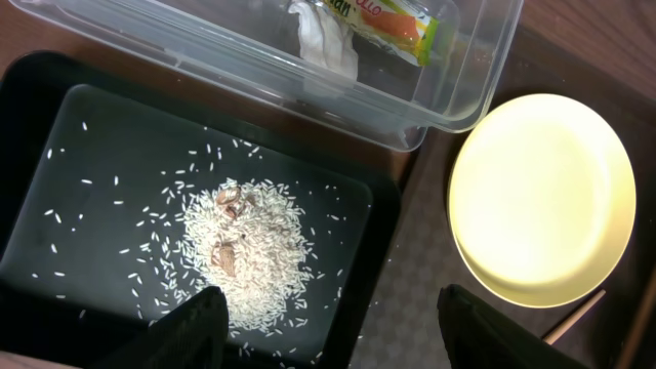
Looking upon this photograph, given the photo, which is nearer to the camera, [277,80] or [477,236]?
[277,80]

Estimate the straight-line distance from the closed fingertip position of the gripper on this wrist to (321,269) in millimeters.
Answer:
184

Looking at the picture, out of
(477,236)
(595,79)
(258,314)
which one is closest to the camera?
(258,314)

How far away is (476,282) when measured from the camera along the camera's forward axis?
0.300 meters

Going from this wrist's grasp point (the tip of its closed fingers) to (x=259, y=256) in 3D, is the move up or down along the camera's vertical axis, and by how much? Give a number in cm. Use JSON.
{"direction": "down", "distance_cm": 2.3}

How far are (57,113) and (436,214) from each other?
12.09 inches

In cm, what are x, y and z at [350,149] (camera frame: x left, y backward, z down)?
(-1.6, -27.9, -3.0)

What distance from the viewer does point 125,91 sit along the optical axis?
0.806 feet

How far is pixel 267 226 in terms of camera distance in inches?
10.41

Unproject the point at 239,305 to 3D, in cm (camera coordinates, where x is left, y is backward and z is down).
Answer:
(7.2, -26.4, 9.6)

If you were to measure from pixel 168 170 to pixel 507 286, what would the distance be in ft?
1.011

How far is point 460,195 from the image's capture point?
0.962ft

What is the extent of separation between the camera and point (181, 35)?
0.214 m

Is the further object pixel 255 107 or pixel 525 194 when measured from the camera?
pixel 525 194

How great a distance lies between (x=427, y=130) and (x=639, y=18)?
0.254 metres

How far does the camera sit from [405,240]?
0.944ft

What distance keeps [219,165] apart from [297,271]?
4.13 inches

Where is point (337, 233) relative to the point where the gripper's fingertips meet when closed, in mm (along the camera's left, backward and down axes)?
(-7, -183, 6)

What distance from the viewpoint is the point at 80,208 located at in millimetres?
245

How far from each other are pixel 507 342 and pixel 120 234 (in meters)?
0.268

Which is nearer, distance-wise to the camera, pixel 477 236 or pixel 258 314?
pixel 258 314

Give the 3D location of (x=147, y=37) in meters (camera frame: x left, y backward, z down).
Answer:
(0.136, -0.245, -0.110)

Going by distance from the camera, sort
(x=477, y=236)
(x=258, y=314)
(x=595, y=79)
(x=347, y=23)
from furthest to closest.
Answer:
(x=595, y=79)
(x=477, y=236)
(x=258, y=314)
(x=347, y=23)

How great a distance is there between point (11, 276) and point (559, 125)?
461 mm

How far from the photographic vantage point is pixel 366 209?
0.282 metres

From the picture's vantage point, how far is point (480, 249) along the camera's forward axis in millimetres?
298

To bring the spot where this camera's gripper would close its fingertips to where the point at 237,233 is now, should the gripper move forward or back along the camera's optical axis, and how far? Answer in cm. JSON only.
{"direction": "forward", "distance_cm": 16.5}
